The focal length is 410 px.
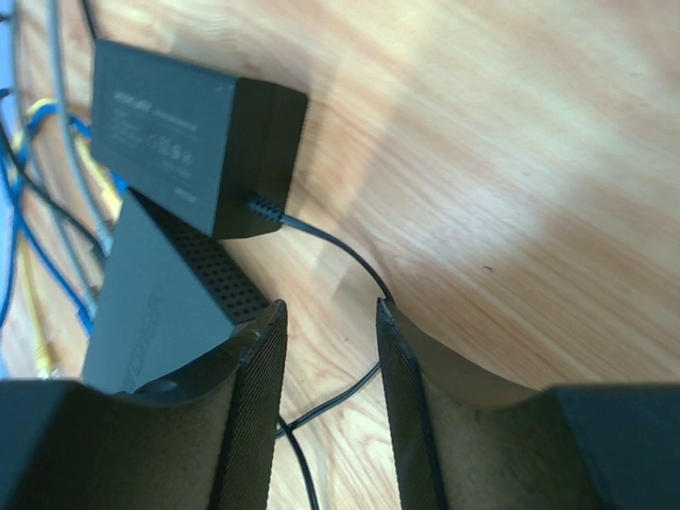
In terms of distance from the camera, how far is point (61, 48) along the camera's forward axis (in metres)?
0.292

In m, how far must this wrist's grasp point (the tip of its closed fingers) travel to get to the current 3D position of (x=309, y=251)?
0.030

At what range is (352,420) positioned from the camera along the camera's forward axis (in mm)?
167

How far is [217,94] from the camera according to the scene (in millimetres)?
136

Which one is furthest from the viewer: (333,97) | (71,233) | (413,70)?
(71,233)

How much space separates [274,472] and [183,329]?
0.278 ft

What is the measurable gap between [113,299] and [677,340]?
247mm

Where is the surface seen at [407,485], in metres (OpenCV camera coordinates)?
(0.015, 0.049, 0.086)

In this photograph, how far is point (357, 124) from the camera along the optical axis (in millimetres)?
146

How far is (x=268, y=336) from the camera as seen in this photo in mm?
109

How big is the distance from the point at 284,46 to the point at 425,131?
72mm

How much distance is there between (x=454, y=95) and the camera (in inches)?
4.88

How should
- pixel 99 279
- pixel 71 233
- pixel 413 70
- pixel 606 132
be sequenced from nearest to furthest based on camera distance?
1. pixel 606 132
2. pixel 413 70
3. pixel 99 279
4. pixel 71 233

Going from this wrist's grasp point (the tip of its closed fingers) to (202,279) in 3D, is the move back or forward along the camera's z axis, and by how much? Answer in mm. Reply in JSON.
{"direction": "forward", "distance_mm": 30}

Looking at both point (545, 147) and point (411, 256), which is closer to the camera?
point (545, 147)

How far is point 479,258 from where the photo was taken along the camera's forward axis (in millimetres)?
126

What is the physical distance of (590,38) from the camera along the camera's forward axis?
10.1cm

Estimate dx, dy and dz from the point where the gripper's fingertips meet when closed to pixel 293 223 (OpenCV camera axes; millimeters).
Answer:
(-14, -31, 1)

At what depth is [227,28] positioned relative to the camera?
0.593ft

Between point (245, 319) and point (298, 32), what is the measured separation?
0.116 metres

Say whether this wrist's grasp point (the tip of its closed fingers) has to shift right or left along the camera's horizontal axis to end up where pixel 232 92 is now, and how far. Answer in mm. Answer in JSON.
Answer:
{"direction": "left", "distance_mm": 32}

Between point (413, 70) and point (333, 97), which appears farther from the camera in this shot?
point (333, 97)

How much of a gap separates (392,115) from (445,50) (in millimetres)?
25

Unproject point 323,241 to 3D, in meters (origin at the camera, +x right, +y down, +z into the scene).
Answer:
(-0.005, -0.005, 0.164)

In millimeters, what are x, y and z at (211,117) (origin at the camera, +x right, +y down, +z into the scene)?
(-42, -46, 140)

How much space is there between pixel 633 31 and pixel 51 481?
0.132m

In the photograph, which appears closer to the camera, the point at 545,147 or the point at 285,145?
the point at 545,147
